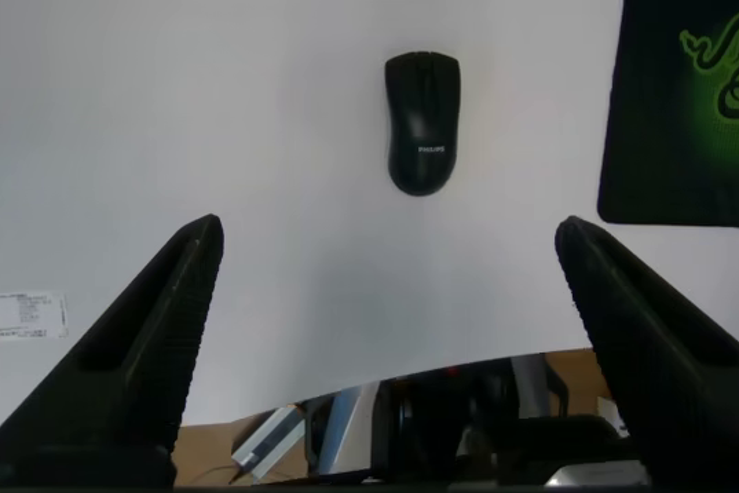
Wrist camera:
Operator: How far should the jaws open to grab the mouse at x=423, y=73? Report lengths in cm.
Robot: Best guess: 5.0cm.
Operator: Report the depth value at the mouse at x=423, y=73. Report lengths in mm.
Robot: Its depth is about 332mm.
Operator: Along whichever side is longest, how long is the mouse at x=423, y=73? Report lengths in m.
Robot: It's about 0.108m long.
